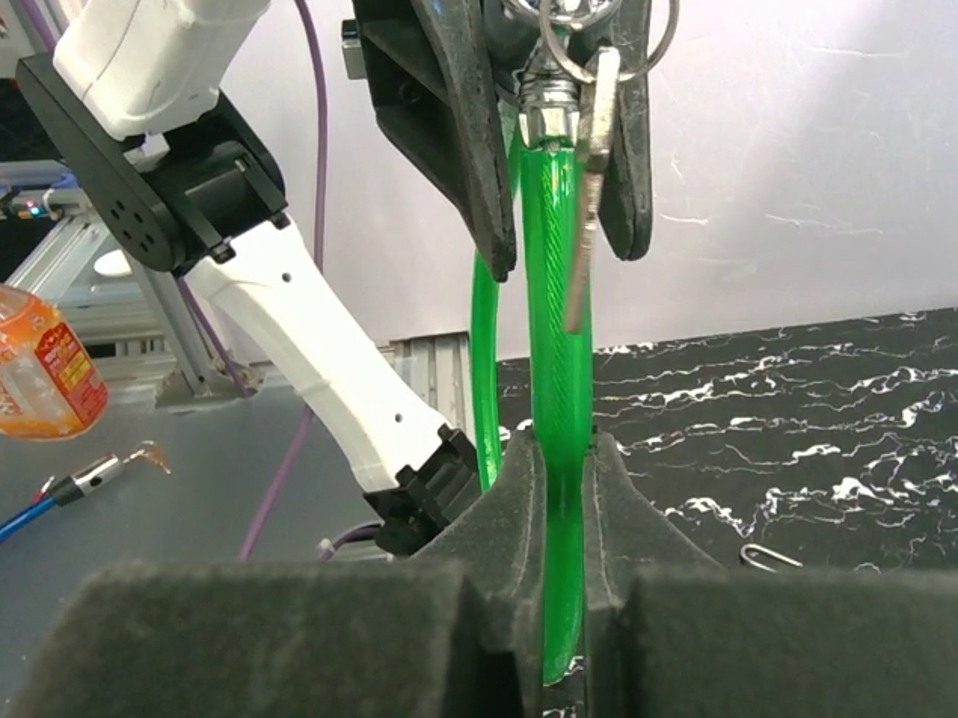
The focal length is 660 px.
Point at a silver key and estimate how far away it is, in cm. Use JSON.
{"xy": [595, 136], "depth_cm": 11.8}
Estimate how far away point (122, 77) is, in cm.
33.2
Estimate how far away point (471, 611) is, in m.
0.041
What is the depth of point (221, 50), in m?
0.327
